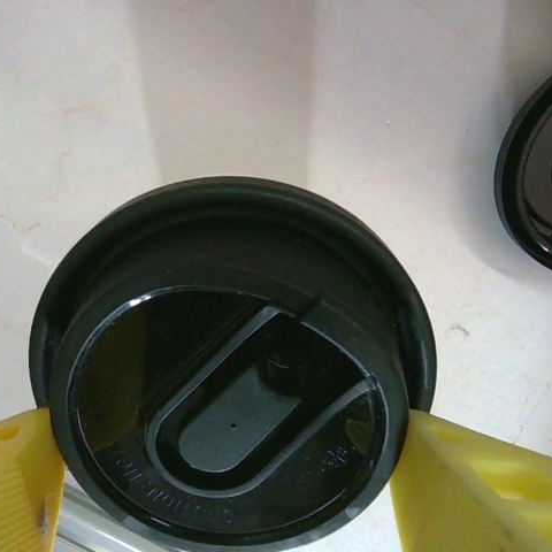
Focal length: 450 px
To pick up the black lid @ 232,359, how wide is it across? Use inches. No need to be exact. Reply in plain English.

3 inches or so.

